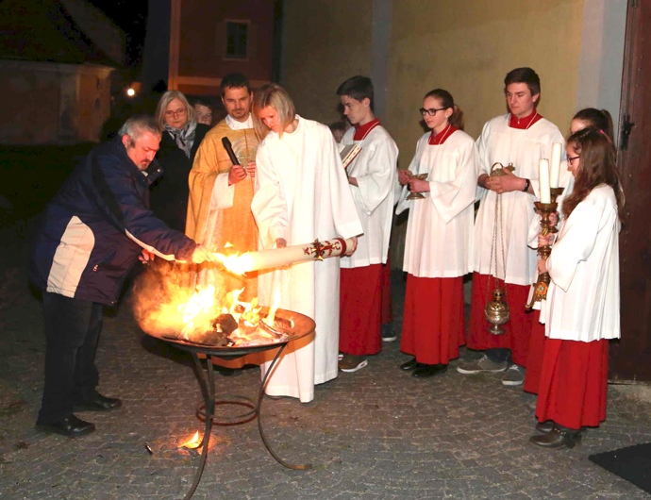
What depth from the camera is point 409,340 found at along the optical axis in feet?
21.5

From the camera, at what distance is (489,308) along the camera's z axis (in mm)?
5910

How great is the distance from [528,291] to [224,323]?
3005 mm

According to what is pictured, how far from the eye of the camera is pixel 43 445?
16.0ft

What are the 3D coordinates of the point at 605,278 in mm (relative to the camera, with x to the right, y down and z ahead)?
(1827, 188, 4793)

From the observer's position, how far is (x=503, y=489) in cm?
438

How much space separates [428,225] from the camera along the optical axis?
6.28 metres

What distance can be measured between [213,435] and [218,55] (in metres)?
24.0

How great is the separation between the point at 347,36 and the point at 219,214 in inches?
263

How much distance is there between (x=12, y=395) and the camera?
5797 millimetres

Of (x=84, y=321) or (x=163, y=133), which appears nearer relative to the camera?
(x=84, y=321)

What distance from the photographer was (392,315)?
7.98 m

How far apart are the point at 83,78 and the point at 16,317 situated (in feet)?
119

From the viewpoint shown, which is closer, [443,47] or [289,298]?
[289,298]

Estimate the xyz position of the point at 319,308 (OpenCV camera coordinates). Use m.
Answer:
(-0.05, 0.46, 5.83)

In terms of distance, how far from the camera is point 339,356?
6.70m

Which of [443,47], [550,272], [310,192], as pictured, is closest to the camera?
[550,272]

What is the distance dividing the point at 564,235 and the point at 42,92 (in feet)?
129

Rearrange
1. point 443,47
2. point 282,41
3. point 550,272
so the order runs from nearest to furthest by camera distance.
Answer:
point 550,272 < point 443,47 < point 282,41

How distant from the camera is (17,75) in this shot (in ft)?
126

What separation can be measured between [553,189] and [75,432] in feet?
11.7

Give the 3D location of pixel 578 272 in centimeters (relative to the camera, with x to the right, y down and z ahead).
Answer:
(164, 14, 476)

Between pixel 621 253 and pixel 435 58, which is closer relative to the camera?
pixel 621 253
